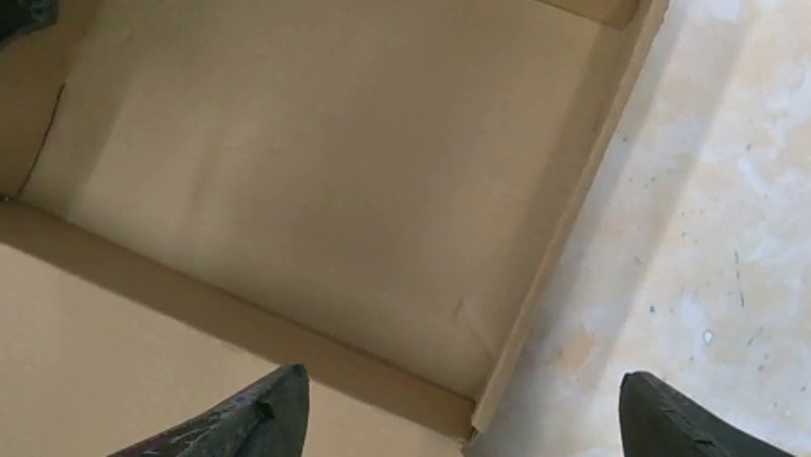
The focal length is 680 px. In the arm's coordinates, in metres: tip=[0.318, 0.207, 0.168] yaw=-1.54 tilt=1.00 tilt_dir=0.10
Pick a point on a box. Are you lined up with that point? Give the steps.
Box: pixel (306, 125)
Where the gripper would land if lowered vertically: (498, 387)
Offset right in the picture ≈ -0.088 m
Offset up in the picture ≈ 0.120 m
Picture right, in the arm's axes = (cos(yaw), sin(yaw)) = (cos(-1.54), sin(-1.54)) = (0.031, -1.000)
Picture up, in the arm's axes = (-sin(yaw), cos(yaw)) = (1.000, 0.031)
Move = offset right × picture right + offset up × picture up = -0.088 × (0.031, -1.000) + 0.120 × (1.000, 0.031) = (0.117, 0.092) m
New position = tip + move = (0.318, 0.207) + (0.117, 0.092) = (0.435, 0.299) m
Distance to move = √(0.117² + 0.092²) = 0.149 m
Lined up (within 0.02 m)? 0.149 ≥ 0.02, so no
